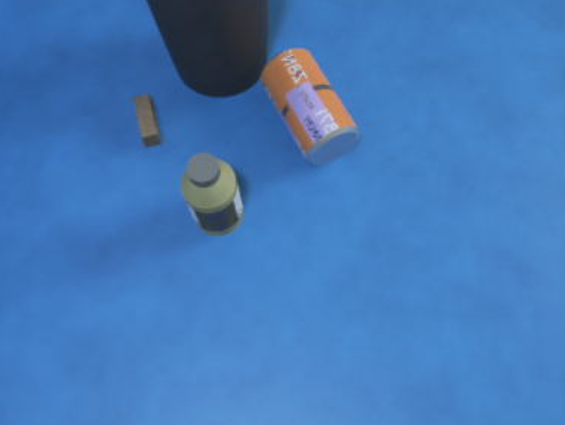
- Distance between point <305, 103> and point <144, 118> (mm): 187 mm
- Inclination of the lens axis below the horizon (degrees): 68°
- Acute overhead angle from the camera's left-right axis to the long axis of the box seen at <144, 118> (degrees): 75°
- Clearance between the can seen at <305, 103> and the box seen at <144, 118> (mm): 128 mm
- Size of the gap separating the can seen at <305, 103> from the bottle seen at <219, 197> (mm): 81 mm
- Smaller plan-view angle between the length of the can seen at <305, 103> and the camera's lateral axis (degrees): 63°
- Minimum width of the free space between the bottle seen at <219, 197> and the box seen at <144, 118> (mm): 83 mm
